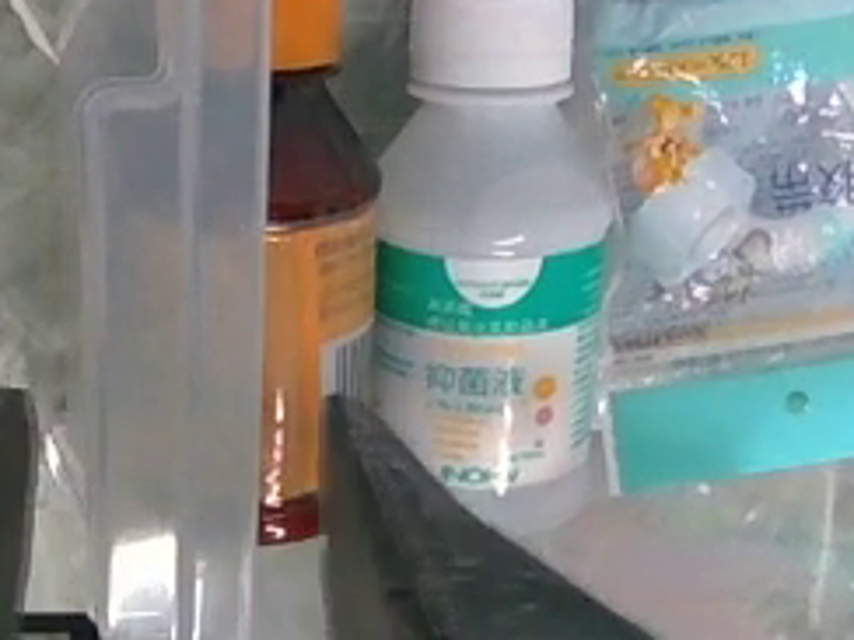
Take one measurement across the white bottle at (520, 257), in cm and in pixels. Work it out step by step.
True size ~ 4.2 cm
Endpoints: (381, 252), (608, 261)
Apparent size = sqrt((608 - 381)**2 + (261 - 252)**2) = 227 px
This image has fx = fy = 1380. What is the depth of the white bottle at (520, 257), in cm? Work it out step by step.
Depth = focal length * true size / apparent size = 1380 * 4.2 / 227 = 25.5 cm
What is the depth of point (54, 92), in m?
0.25
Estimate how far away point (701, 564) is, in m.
0.32
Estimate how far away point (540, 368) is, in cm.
24.5
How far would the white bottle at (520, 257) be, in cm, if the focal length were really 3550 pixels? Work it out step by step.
Depth = focal length * true size / apparent size = 3550 * 4.2 / 227 = 65.7 cm
